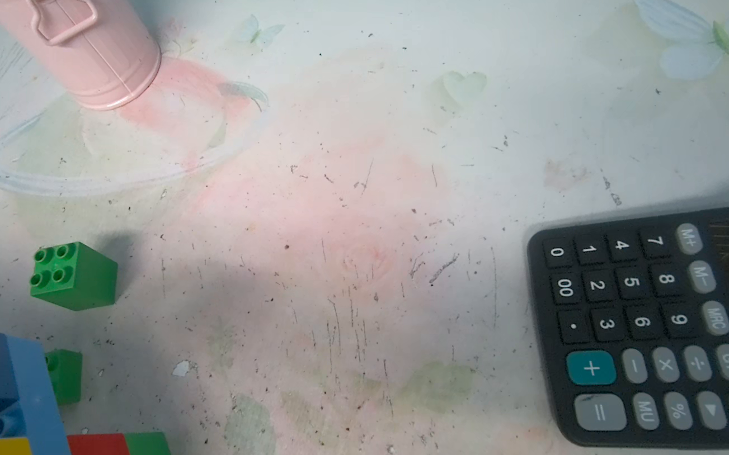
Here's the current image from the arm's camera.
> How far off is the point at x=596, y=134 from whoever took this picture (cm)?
30.0 centimeters
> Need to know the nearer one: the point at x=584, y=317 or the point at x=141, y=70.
the point at x=584, y=317
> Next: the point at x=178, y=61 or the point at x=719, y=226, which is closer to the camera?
the point at x=719, y=226
